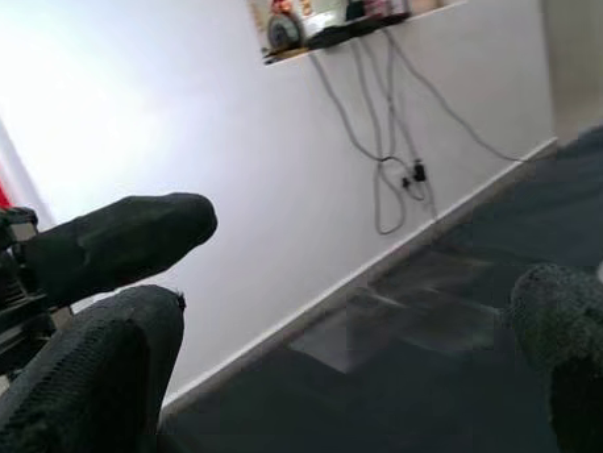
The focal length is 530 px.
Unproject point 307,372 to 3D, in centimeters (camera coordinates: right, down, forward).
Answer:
(0.4, 10.3, 37.7)

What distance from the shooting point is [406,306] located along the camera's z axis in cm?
42.1

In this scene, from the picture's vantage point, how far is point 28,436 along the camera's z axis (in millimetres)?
62

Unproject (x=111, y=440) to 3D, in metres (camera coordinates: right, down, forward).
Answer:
(-0.026, 0.029, 0.072)

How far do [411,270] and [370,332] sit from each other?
0.092 m

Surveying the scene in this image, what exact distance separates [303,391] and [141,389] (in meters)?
0.291

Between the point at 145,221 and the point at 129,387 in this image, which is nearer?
the point at 129,387

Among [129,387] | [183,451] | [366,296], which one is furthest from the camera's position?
[366,296]

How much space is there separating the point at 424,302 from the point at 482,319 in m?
0.054

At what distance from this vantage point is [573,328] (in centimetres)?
7.9

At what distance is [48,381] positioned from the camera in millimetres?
69

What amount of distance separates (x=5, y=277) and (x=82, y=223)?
0.033 m

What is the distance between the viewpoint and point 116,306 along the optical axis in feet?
0.279

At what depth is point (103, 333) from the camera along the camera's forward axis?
7.6 centimetres

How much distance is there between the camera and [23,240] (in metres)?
0.207

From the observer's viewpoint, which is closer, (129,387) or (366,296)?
(129,387)

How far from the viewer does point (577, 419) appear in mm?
77

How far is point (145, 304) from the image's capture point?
0.284 feet

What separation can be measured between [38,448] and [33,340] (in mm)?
160

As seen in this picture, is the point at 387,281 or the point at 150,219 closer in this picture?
the point at 150,219

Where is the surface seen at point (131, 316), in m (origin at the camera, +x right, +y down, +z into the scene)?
(-0.026, 0.014, 0.081)

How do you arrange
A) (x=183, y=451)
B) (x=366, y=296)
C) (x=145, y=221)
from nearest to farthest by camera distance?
(x=145, y=221), (x=183, y=451), (x=366, y=296)
